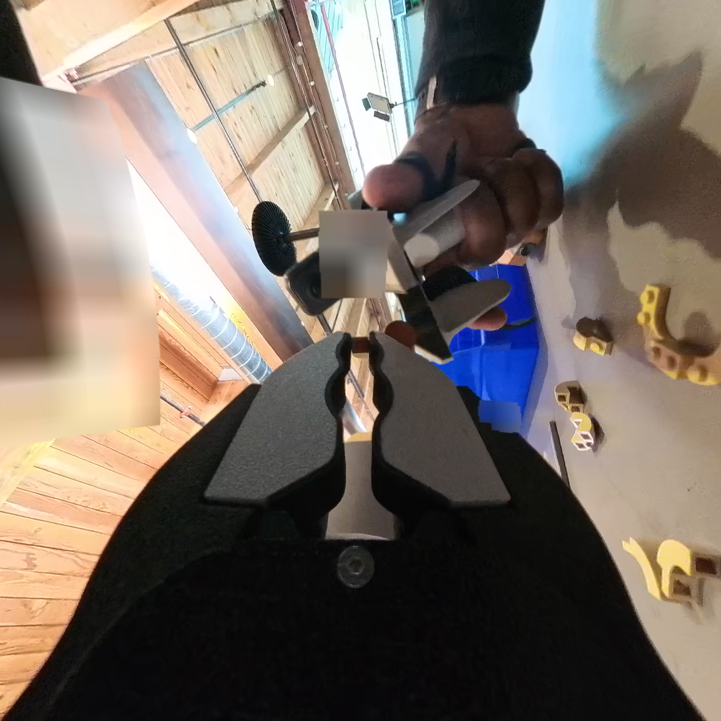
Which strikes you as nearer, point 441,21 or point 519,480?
point 519,480

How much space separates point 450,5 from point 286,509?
288mm

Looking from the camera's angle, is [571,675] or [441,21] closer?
[571,675]

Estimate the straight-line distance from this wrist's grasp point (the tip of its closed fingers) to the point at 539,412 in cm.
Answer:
25.1

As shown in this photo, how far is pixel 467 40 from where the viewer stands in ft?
0.62

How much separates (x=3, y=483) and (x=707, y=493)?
2.41 m

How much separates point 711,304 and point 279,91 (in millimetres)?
6190

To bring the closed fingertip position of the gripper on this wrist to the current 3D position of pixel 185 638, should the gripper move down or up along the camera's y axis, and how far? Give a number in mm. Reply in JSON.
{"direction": "down", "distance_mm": 49}

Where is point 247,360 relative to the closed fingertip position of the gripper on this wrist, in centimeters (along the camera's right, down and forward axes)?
(-97.9, 1.3, 247.4)

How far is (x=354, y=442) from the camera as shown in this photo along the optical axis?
0.77 meters

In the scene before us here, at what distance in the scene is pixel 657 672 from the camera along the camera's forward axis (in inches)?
1.66

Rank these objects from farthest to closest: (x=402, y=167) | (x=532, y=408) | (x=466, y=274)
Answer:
(x=532, y=408)
(x=466, y=274)
(x=402, y=167)

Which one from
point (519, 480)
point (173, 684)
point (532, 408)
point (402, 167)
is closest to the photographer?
point (173, 684)

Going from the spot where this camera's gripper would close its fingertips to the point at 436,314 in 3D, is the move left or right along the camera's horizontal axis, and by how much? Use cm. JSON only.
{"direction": "right", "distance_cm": 4.6}

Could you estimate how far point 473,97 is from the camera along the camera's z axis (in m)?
0.20

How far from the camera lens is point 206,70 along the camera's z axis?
3290 mm

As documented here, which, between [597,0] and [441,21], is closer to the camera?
[597,0]

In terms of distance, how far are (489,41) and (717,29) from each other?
0.15 m

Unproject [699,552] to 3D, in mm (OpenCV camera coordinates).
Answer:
(109, 62, 97)

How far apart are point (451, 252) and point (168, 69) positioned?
419.9 cm

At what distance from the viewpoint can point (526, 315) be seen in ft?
1.01

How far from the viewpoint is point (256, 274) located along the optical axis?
8.335 feet

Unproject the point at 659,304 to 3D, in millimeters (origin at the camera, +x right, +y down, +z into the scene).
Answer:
(108, -20, 109)

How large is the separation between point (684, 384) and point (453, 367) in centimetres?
21.3

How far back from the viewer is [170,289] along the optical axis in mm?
1961

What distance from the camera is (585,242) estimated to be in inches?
6.98

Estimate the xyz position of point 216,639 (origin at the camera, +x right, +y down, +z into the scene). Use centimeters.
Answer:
(-2.0, 3.8, 4.1)
